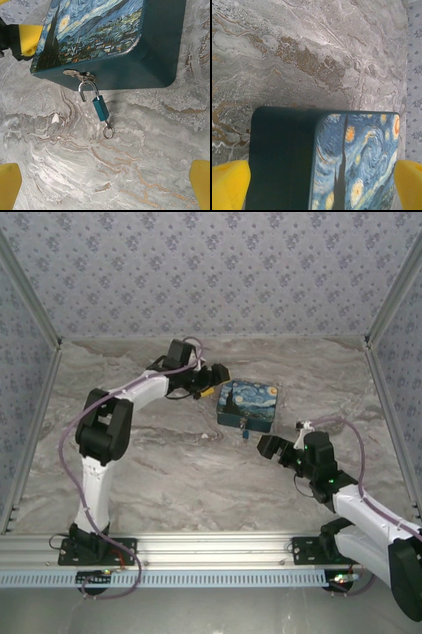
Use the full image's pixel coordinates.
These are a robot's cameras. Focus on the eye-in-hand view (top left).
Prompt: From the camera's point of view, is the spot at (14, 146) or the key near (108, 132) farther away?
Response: the spot at (14, 146)

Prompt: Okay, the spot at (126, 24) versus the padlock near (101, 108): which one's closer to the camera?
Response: the spot at (126, 24)

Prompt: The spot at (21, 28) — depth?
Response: 28.5 centimetres

